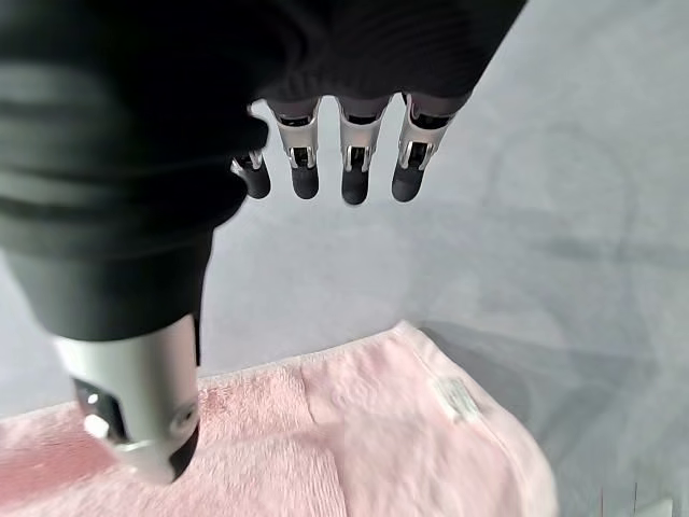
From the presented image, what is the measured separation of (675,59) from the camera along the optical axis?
14.24 inches

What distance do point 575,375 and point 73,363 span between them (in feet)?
1.317

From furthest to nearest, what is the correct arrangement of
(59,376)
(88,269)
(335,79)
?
(59,376) > (335,79) > (88,269)

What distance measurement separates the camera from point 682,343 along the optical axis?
393 mm

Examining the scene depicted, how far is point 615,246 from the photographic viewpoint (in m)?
0.339

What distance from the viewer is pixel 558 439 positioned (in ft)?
1.075

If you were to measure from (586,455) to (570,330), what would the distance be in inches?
5.41

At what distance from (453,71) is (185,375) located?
9.6cm

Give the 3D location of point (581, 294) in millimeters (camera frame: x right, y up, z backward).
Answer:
(245, -20, -326)

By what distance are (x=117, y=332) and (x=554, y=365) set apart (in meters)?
0.369

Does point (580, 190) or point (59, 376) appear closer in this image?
point (59, 376)

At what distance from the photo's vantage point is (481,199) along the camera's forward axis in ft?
0.916

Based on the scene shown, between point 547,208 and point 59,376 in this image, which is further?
point 547,208

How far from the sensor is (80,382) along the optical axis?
0.064 meters

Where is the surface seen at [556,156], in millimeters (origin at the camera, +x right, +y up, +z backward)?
(205, 105, -305)

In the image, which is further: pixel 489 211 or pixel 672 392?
pixel 672 392

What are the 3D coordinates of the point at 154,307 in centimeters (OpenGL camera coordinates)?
(-3.1, -0.6, -6.1)

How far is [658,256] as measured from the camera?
365mm

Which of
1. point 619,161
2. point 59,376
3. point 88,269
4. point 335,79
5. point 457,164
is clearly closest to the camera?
point 88,269

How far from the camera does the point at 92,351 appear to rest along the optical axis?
5.9 cm

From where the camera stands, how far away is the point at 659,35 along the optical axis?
13.77 inches

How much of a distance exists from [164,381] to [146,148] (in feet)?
0.144

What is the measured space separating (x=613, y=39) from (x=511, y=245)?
0.773ft
